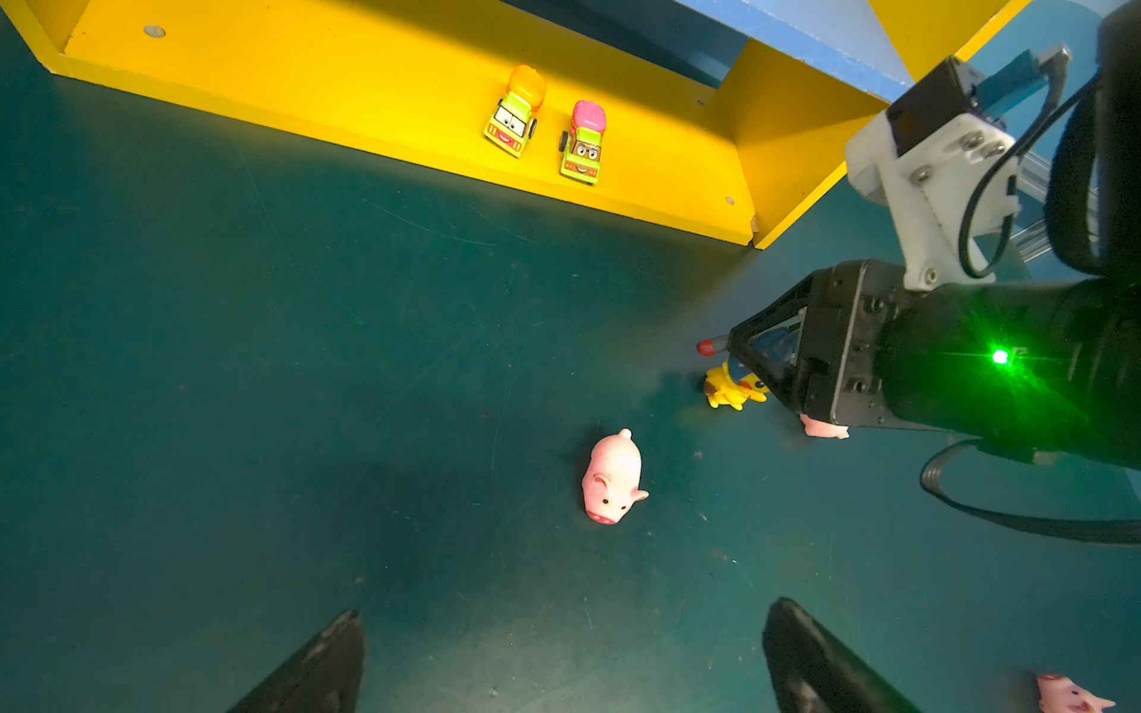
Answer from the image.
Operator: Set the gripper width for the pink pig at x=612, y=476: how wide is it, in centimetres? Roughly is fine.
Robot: about 3cm
